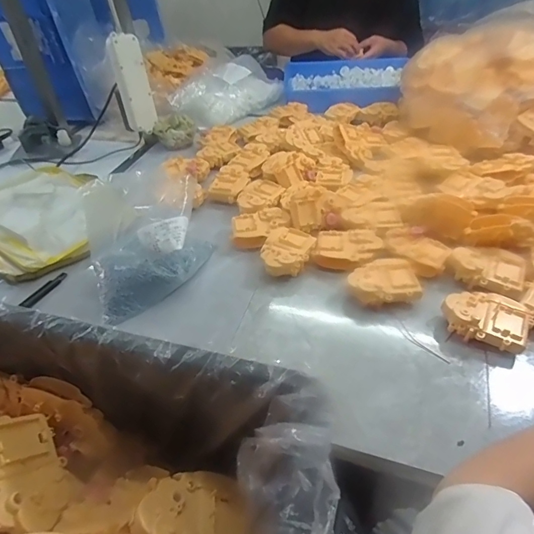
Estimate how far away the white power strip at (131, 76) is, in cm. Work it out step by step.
Edge pixels: (119, 32), (146, 132)
Actual size ~ 21.4 cm
Apparent size = sqrt((146 - 119)**2 + (132 - 32)**2) = 104 px
Focal length ~ 400 px
Distance from the camera = focal length * actual size / apparent size = 400 * 21.4 / 104 = 82.3 cm
